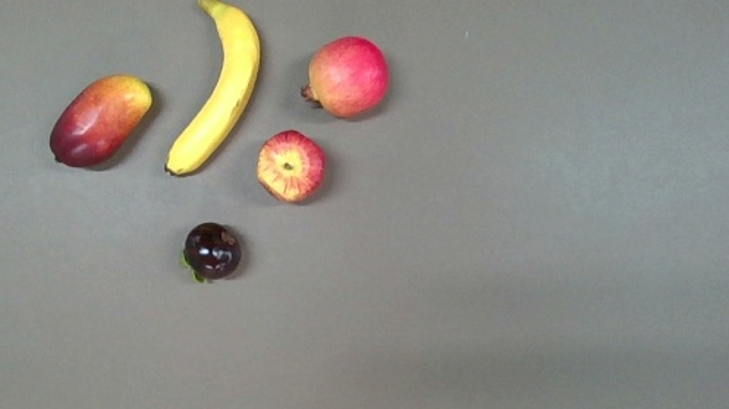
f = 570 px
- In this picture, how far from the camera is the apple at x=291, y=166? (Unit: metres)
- 0.561 metres
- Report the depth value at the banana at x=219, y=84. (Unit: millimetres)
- 584 millimetres
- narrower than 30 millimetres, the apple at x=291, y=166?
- no
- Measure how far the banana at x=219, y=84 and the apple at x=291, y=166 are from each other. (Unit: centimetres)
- 11.8 centimetres
